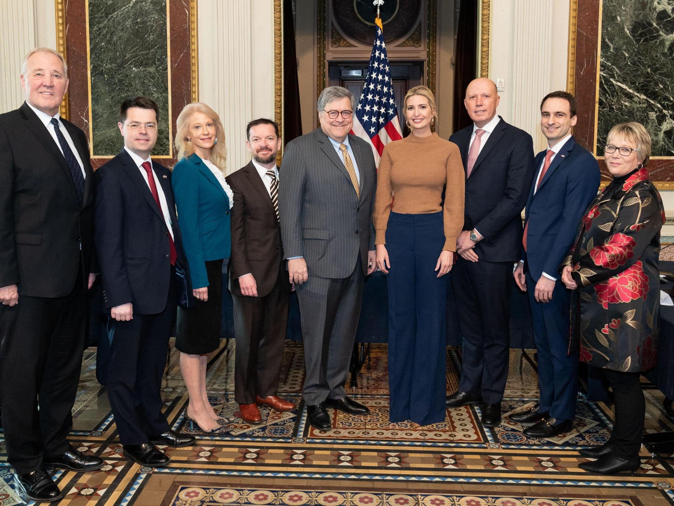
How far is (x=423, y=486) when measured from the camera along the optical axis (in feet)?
8.71

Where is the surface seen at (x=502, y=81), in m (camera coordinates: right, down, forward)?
(1.58, -1.64, 5.84)

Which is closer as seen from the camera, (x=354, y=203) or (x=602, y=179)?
(x=354, y=203)

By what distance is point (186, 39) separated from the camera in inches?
230

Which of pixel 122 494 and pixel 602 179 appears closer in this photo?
pixel 122 494

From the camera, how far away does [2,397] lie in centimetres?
252

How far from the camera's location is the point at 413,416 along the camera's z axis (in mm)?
3283

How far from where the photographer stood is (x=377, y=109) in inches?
218

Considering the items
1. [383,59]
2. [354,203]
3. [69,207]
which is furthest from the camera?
[383,59]

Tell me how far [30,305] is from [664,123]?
5.66m

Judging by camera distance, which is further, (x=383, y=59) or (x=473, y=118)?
(x=383, y=59)

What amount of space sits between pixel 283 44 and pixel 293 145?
4.97m

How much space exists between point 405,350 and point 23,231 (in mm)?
1882

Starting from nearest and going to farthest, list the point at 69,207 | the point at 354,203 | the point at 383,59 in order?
the point at 69,207, the point at 354,203, the point at 383,59

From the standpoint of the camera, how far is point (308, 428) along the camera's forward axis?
3.26 m

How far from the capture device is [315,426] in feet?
10.7

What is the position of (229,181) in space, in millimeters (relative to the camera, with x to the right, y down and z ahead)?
(-554, -367, 3172)

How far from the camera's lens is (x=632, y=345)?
255 centimetres

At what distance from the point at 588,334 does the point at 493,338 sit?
69 centimetres

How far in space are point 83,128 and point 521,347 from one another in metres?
4.60

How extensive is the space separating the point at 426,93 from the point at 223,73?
3.33m

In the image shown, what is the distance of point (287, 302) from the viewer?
3410mm

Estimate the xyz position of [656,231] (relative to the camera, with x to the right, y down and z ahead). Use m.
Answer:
(1.33, -0.09, 2.54)
